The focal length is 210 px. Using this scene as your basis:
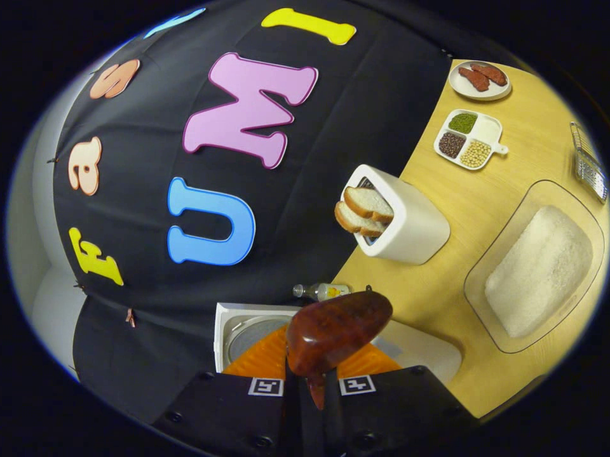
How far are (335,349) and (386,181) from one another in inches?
14.27

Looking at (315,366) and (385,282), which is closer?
(315,366)

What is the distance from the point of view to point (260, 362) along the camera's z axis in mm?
81

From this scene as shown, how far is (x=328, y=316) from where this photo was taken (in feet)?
0.246

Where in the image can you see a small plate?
[480, 79]

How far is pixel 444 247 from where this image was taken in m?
0.351

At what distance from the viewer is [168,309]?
61.1 cm

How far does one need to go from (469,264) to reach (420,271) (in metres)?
0.128

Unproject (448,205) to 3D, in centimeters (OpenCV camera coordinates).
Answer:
(31.1, -5.9, 35.8)

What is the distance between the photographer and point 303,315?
0.257 ft

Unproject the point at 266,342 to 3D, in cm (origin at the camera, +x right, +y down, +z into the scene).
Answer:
(-2.4, 7.8, 10.3)

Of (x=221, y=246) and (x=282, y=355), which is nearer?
(x=282, y=355)

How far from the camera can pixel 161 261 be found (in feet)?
1.854

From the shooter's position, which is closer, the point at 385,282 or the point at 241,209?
the point at 385,282

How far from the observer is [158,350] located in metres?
0.610

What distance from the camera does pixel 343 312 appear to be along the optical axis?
0.076 meters

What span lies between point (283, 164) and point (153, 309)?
0.798 m

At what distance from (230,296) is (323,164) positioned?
60.3 centimetres
